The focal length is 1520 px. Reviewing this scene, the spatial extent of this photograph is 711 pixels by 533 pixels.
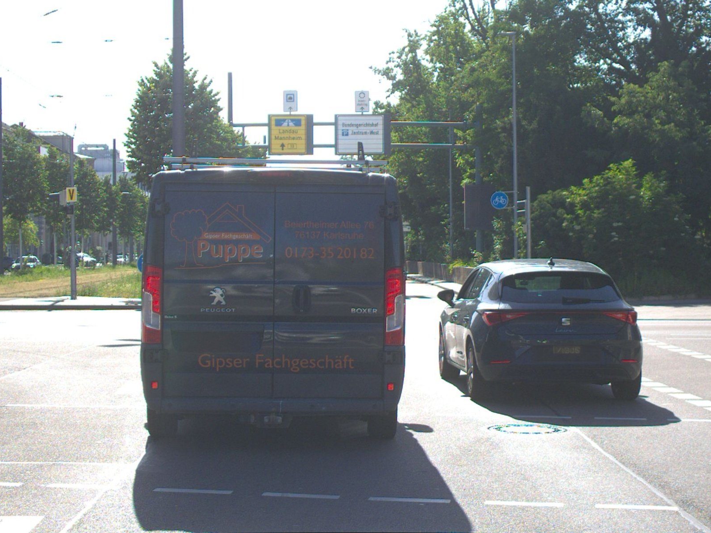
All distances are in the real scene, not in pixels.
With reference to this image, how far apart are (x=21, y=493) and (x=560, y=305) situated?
21.7 feet

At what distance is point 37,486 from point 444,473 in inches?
114

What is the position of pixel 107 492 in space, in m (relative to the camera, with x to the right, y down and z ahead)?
(-1.58, 1.43, 9.67)

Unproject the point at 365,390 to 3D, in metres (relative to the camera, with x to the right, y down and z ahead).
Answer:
(0.07, 0.92, 11.34)

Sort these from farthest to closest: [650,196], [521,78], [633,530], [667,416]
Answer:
[521,78] > [650,196] > [667,416] > [633,530]

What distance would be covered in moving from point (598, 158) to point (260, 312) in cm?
4428

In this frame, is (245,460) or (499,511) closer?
(499,511)

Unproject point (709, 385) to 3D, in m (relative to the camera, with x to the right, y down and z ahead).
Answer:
(4.06, 1.36, 17.49)

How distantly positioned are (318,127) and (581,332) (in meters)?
49.6

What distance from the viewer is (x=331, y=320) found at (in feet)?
37.2

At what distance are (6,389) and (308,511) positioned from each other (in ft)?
26.1

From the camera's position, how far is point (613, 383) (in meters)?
14.7

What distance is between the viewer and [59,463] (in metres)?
11.0

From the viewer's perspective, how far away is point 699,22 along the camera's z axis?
205ft

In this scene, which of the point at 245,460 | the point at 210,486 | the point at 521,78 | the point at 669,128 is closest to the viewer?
the point at 210,486

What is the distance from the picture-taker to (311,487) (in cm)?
1005

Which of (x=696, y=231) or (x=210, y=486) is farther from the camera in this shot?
(x=696, y=231)

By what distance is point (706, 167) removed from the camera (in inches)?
2013

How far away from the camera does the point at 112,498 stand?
9.43 meters

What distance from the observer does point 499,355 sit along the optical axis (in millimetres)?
14950

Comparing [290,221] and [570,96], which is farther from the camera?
[570,96]

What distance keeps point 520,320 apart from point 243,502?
232 inches

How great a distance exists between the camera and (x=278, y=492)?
9855 millimetres
